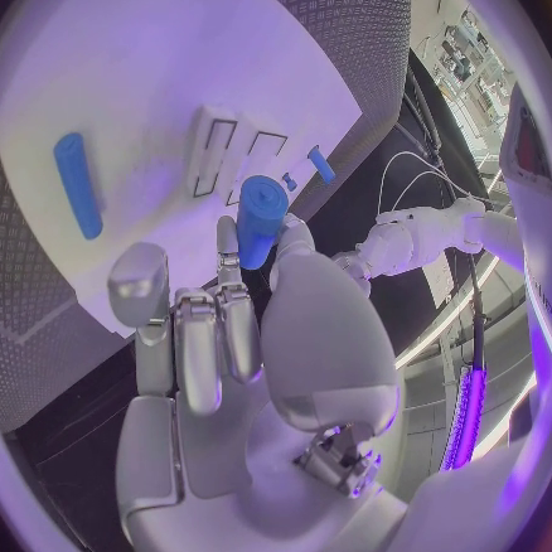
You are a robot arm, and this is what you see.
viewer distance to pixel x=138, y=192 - 0.085 meters.
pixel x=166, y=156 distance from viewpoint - 0.085 meters.
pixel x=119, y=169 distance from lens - 0.064 meters.
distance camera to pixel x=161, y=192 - 0.103 meters.
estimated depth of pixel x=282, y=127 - 0.143 meters.
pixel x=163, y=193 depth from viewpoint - 0.105 meters.
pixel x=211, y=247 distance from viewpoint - 0.247 meters.
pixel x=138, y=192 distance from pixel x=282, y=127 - 0.135 meters.
